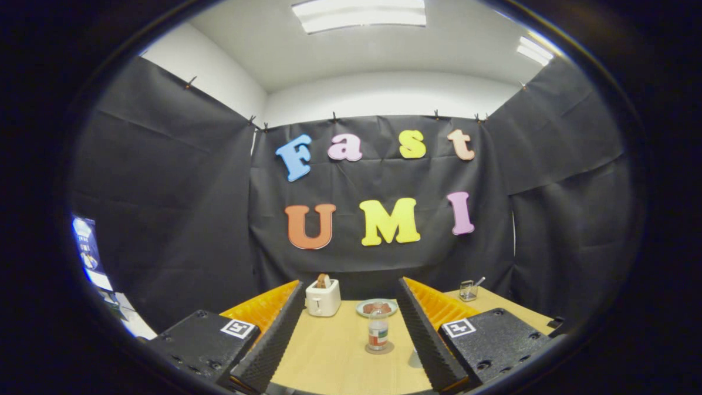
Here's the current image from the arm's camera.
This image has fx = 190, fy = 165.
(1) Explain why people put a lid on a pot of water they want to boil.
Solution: A lid traps heat and steam, so the water boils sooner.
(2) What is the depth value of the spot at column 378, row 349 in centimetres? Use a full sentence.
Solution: The estimated depth of the spot at column 378, row 349 from the camera is 41.7 centimetres.
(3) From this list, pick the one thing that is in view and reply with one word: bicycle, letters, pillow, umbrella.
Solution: Letters
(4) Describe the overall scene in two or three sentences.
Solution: A two-jawed gripper with black and orange parts reaches toward a light wooden table holding a few kitchen items. Black cloth hangs around the table, with large colorful letters on the back sheet. Ceiling lights shine above, and the view is rounded by a fisheye lens.
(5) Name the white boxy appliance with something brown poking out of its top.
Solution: It is a toaster with bread in it.
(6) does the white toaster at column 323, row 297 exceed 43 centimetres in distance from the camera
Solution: Yes.
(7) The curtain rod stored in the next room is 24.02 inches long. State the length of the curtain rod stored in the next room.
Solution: The curtain rod is 24.02 inches long.
